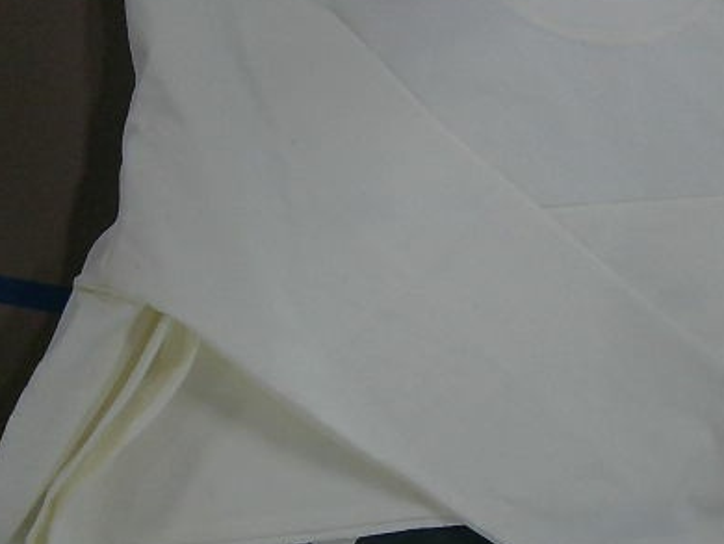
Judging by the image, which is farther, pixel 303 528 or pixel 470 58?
pixel 470 58

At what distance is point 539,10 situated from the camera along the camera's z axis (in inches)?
16.63

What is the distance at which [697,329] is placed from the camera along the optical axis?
16.68 inches

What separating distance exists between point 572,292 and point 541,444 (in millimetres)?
73

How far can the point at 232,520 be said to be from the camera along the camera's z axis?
334 millimetres

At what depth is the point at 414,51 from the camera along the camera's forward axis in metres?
0.40

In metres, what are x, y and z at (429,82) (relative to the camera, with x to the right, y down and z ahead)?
(0.031, -0.087, 0.395)

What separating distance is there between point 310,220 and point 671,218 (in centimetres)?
18.9

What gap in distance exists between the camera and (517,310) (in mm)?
390

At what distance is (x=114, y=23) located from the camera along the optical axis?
351 mm

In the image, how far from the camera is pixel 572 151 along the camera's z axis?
0.42 metres

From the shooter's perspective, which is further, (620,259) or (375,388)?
(620,259)

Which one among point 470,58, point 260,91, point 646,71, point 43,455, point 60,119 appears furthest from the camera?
point 646,71

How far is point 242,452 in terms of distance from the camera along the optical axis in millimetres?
339

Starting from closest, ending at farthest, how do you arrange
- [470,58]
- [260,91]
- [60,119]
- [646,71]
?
[60,119], [260,91], [470,58], [646,71]

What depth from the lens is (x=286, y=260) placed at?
1.174 ft

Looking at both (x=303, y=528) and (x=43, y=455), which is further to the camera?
(x=303, y=528)

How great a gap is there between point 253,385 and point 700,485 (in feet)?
0.73

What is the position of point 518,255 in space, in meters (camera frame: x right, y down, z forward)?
(0.072, -0.008, 0.395)

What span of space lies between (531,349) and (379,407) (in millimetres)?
78

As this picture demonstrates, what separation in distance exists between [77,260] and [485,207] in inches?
6.95

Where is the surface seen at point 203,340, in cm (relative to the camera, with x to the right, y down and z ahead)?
(-6.1, 2.7, 34.0)
